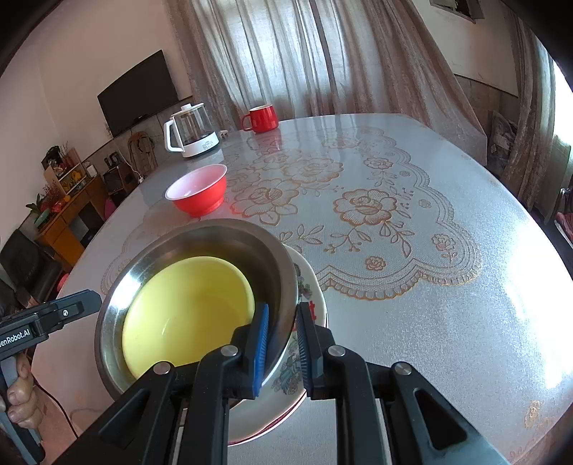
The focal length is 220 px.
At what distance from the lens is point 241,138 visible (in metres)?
0.660

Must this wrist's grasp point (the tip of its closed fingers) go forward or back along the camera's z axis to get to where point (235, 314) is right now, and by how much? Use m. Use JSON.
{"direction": "forward", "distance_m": 0.041}

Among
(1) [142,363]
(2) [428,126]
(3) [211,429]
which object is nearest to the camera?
(3) [211,429]

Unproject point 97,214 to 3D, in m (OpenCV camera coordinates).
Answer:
(-2.431, -0.472, 2.115)

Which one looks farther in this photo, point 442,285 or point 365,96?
point 365,96

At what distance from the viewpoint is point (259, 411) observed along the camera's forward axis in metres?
0.105

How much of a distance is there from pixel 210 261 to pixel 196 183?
0.270m

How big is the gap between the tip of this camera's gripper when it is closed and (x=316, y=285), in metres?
0.042

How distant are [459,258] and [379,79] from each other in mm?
1694

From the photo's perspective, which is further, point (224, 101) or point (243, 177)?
point (224, 101)

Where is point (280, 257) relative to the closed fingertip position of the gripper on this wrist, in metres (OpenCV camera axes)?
(-0.002, -0.031, 0.021)

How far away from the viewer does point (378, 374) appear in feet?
0.214

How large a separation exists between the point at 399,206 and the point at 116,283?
0.349 m

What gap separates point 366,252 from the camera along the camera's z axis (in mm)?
226

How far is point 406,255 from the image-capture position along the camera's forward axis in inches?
8.28

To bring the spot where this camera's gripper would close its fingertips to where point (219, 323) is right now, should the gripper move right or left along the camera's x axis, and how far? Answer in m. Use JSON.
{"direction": "left", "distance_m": 0.053}

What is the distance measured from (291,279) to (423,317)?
0.129 metres

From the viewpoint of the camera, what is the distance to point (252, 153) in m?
0.521

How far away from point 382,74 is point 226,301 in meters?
1.829

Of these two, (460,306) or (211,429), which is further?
(460,306)

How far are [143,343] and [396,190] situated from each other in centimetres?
36.6

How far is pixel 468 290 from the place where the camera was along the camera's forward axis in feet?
0.524

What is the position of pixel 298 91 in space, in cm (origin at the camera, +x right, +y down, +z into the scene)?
(13.0, -126.6, 142.3)

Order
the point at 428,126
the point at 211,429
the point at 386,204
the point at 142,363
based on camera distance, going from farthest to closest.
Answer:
1. the point at 428,126
2. the point at 386,204
3. the point at 142,363
4. the point at 211,429

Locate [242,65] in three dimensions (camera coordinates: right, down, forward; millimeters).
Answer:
(-309, -1471, 1274)

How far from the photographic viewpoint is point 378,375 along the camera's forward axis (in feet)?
0.214

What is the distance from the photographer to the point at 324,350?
76mm
